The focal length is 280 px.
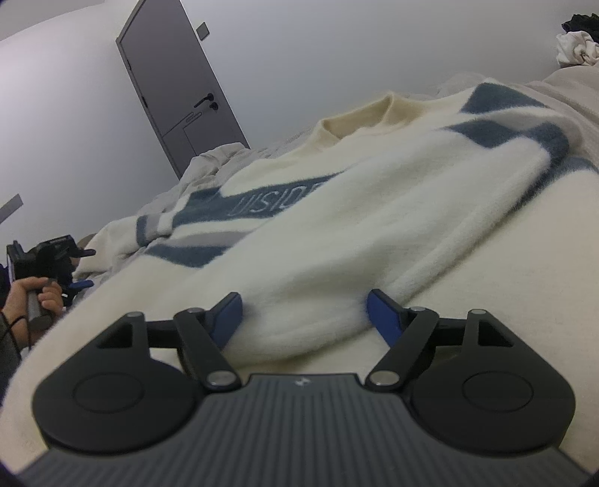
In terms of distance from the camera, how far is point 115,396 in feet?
0.14

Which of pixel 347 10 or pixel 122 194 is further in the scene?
pixel 122 194

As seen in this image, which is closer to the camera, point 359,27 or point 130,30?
point 359,27

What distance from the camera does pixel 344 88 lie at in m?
1.05

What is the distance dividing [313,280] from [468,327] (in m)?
0.08

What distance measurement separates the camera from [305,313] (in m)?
0.14

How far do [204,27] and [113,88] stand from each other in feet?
3.43

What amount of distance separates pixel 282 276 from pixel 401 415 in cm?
10.9

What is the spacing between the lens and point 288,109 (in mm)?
1244

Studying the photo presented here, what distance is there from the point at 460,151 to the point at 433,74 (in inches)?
36.45

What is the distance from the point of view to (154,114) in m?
1.81

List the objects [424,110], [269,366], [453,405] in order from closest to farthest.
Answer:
[453,405], [269,366], [424,110]

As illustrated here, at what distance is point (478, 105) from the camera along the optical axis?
278 millimetres

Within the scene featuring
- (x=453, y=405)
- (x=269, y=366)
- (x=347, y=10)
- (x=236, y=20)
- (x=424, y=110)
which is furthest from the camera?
(x=236, y=20)

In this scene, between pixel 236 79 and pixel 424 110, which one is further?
pixel 236 79

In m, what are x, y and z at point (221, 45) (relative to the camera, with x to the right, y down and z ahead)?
(-0.442, -1.055, 1.198)

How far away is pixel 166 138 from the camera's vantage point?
1.89 meters

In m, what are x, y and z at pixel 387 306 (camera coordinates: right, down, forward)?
(0.035, 0.027, 0.109)

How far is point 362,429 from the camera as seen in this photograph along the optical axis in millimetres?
43

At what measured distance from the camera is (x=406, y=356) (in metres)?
0.07

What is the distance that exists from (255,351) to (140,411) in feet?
0.29

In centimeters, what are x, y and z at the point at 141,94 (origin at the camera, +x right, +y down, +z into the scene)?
(-130.5, -117.6, 174.9)

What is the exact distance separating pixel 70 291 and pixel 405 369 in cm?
57.0
